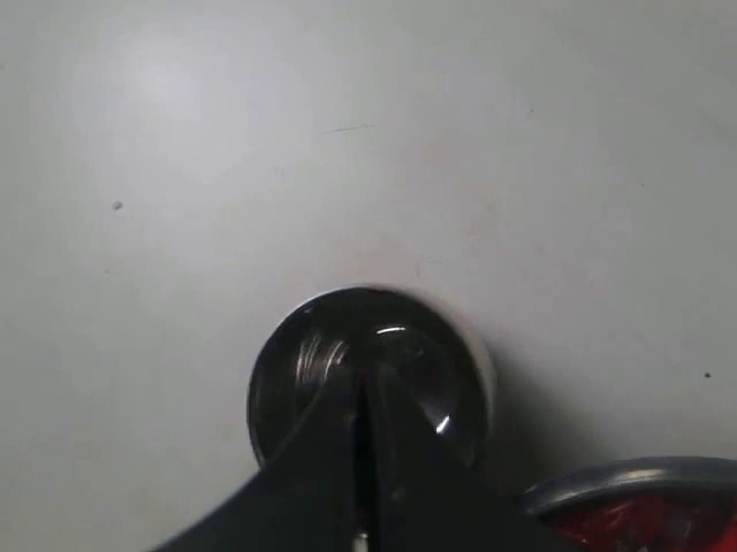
What's the camera's distance to the surface at <67, 432>?
[A] 25.4 cm
[B] 37.2 cm
-> A
Check which of the surface at <48, 178> and the surface at <586, 533> is farther from the camera.
[A] the surface at <586, 533>
[B] the surface at <48, 178>
-> B
Is the surface at <85, 154> further back in the scene than the surface at <506, 263>?
[A] No
[B] Yes
-> B
what is distance of the surface at <660, 314> to the camera
[A] 31.3 cm
[B] 21.6 cm
[C] 14.9 cm
-> B
